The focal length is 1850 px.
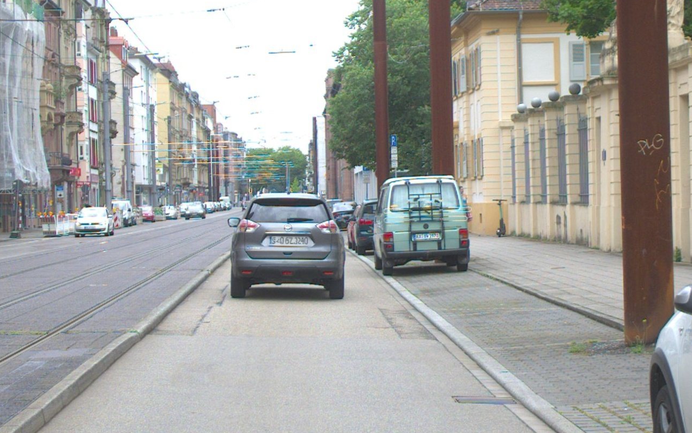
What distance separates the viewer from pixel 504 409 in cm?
1448

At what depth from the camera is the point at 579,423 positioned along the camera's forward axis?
13.2 meters

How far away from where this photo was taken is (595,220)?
47.7 meters

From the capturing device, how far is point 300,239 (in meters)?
28.4

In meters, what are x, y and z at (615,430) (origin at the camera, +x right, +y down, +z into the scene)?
(1.85, 1.46, 12.74)

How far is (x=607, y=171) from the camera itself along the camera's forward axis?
44.5 m

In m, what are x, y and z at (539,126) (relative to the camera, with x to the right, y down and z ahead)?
(6.23, -2.87, 59.78)

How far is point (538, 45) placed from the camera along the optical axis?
63.7m

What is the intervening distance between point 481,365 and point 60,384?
5.29 metres

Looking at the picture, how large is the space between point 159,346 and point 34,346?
5.36ft

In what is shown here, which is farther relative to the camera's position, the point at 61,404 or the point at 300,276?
the point at 300,276

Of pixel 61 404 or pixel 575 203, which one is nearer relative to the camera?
pixel 61 404

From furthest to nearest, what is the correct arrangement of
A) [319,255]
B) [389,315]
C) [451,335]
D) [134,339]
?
[319,255], [389,315], [451,335], [134,339]

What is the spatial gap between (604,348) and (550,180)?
37.5m

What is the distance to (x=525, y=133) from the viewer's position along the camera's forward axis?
63544 millimetres

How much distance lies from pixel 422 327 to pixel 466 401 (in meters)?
7.92

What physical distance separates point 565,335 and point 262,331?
3.65 metres

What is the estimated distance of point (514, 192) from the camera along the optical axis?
6382 cm

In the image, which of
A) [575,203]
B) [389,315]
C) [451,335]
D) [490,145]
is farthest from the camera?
[490,145]

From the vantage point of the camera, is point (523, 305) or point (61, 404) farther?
point (523, 305)

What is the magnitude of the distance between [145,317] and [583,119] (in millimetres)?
27714

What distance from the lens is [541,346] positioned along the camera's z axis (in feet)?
64.2

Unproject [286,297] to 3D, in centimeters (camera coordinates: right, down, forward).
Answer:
(-93, 128, 2926)
